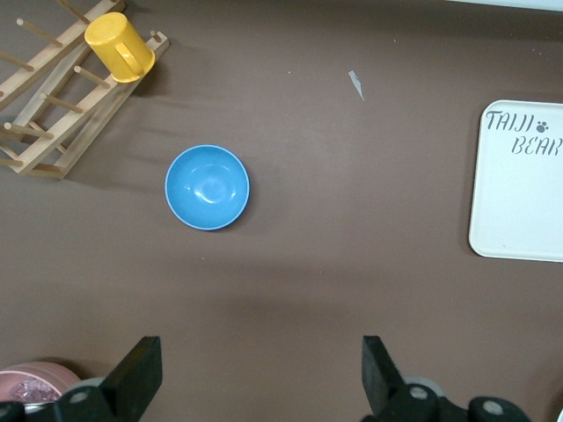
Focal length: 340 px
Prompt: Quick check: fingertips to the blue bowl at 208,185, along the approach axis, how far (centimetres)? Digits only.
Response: 42.1

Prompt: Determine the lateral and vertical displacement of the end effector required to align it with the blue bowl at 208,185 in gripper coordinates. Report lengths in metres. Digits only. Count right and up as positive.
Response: (-0.120, 0.076)

